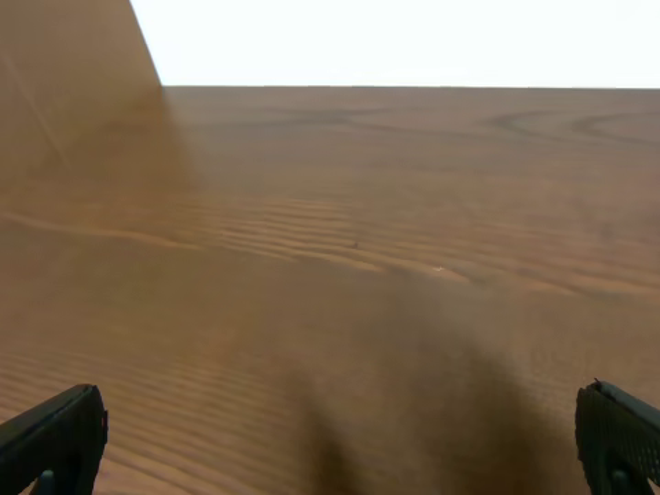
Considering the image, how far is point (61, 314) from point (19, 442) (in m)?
0.33

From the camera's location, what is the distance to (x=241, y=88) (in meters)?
0.67

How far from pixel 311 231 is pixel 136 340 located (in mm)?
158

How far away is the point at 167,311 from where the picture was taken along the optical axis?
34.0 cm

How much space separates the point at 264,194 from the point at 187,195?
8.4 cm

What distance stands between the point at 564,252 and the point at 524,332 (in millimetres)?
86

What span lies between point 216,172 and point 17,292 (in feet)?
0.69

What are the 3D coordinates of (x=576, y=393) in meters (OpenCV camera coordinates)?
(0.138, 0.082, 0.241)

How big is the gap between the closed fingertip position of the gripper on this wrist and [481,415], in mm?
176

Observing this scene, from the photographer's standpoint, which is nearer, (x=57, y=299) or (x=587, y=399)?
(x=587, y=399)

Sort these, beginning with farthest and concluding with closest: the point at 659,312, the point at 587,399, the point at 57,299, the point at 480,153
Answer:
1. the point at 480,153
2. the point at 57,299
3. the point at 659,312
4. the point at 587,399

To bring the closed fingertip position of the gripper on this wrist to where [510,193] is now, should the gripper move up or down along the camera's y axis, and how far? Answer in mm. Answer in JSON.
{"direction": "up", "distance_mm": 82}

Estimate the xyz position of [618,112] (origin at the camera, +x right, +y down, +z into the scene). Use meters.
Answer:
(0.314, -0.148, 0.465)

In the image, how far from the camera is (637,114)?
17.90 inches

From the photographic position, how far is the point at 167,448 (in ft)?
0.84

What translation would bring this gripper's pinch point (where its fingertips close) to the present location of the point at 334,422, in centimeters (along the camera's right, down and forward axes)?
(-0.1, 6.5, 15.6)

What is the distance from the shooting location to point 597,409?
0.08 metres

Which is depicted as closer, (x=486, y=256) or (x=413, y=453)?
(x=413, y=453)

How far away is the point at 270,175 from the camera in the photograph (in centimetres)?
46.9

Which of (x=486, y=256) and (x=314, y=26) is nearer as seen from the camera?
(x=486, y=256)

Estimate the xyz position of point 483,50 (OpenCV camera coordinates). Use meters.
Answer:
(0.186, -0.238, 0.527)

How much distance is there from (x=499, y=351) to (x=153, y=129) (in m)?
0.52

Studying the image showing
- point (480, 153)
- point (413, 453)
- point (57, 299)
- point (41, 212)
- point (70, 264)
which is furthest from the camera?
point (41, 212)

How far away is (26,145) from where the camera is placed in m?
0.54

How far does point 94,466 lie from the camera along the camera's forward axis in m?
0.09

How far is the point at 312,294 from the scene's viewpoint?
329mm

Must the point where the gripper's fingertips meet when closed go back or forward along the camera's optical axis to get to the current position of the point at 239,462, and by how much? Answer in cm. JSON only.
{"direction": "forward", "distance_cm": 14.8}
